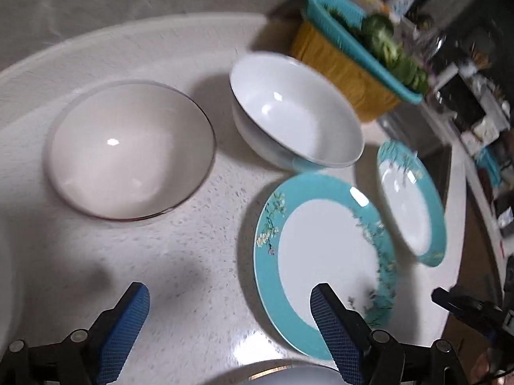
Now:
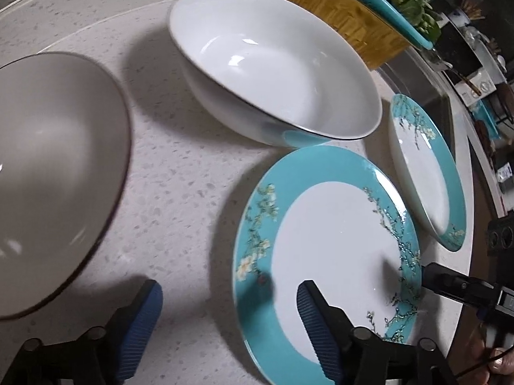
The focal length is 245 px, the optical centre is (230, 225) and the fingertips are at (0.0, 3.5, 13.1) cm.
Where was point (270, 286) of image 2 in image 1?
[277, 256]
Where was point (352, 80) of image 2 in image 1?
[345, 127]
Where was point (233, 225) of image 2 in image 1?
[256, 216]
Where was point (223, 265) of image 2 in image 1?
[247, 241]
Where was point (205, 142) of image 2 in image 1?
[242, 162]
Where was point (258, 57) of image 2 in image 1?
[282, 107]
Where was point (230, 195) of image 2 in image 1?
[255, 198]
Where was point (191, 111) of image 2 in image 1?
[234, 140]
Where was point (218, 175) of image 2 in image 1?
[248, 184]
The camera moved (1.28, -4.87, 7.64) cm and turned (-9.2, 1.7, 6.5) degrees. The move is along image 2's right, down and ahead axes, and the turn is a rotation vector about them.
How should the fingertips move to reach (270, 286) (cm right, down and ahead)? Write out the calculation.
Match in image 1: (277, 256)
Lens distortion: small
With the camera's turn undone = (277, 256) rotated by (9.2, -1.7, -6.5) degrees = (270, 211)
Parallax in y = 211 - 286 = -75 px
Pixels from centre = 211 - 225 = -14 px
Depth = (focal length * move down - pixels from centre * move ahead) / parallax = (245 * (-4.87) - (-14) * 7.64) / (-75) = (-1193.15 - (-106.96)) / (-75) = -1086.19 / (-75) = 14.5 cm
Right of the camera = (x - centre x) * depth / focal length = (270 - 230) * 14.5 / 245 = 2.4 cm
Down from the camera = (y - centre y) * depth / focal length = (286 - 225) * 14.5 / 245 = 3.6 cm
Offset = (right, down, depth) - fingertips = (2.4, 3.6, 14.5) - (0.0, 3.5, 13.1) = (2.4, 0.1, 1.4) cm
Between the fingers? maybe
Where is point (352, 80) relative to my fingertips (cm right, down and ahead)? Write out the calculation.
Match in image 1: (345, 127)
Lens distortion: too large to triangulate
Depth ~ 17.6 cm
Right of the camera ~ 11.2 cm
Down from the camera ~ -13.3 cm
Offset = (right, down, depth) - fingertips = (11.2, -13.3, 17.6) - (0.0, 3.5, 13.1) = (11.2, -16.8, 4.5) cm
Between the fingers? no
